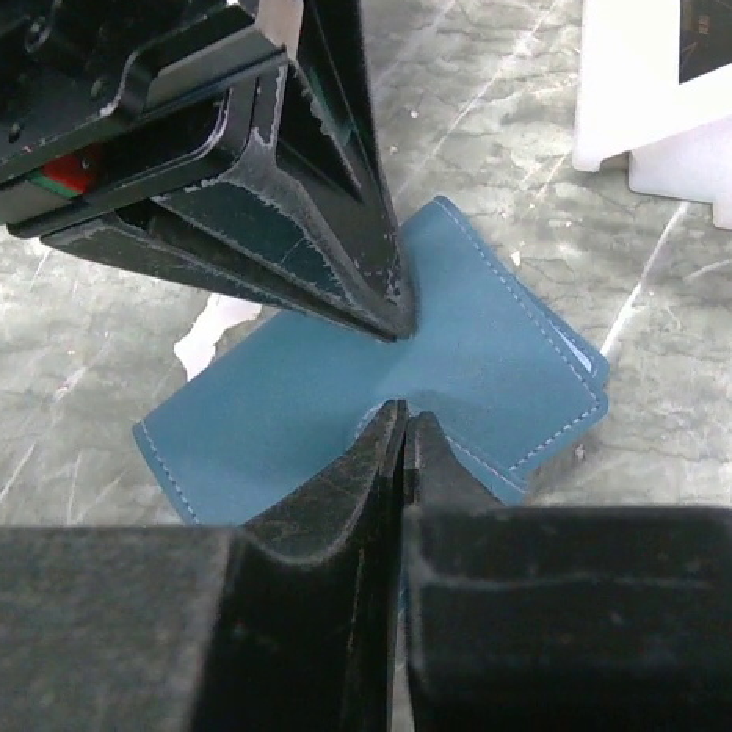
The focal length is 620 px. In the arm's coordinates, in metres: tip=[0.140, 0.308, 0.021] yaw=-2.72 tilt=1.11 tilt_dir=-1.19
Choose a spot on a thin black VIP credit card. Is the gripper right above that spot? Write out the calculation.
Thin black VIP credit card: at (715, 7)
Spot straight below the gripper: (416, 430)
Gap right in the image ≈ 0.104 m
Gap up in the image ≈ 0.149 m
Image right, in the arm's axes = (cos(yaw), sin(yaw)) = (cos(-2.72), sin(-2.72)) = (-0.912, -0.409)
Image up, in the arm's axes = (-sin(yaw), cos(yaw)) = (0.409, -0.912)
Move = gap right × image right + gap up × image up = 0.104 × (-0.912, -0.409) + 0.149 × (0.409, -0.912) = (-0.034, -0.178) m
New position = tip + move = (0.140, 0.308) + (-0.034, -0.178) = (0.106, 0.130) m
Distance to move = √((-0.034)² + (-0.178)²) = 0.181 m
Lined up (within 0.02 m)? 0.181 ≥ 0.02, so no
